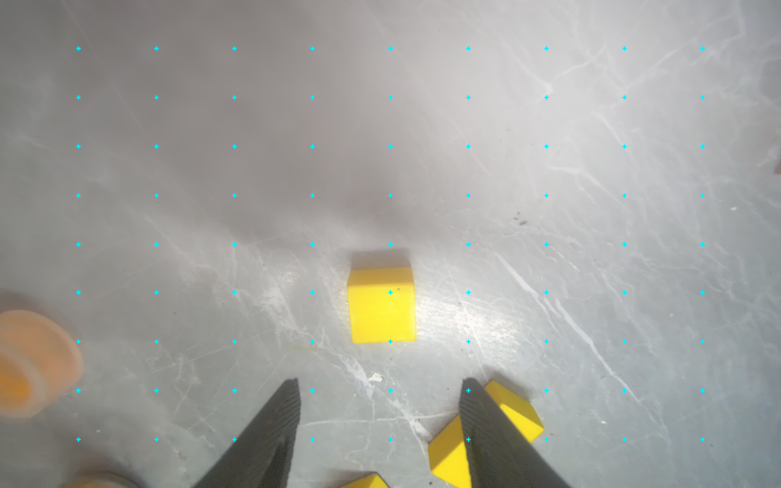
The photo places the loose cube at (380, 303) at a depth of 4.8 inches.
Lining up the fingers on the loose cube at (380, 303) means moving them 0.0 inches to the right and 0.3 inches up.
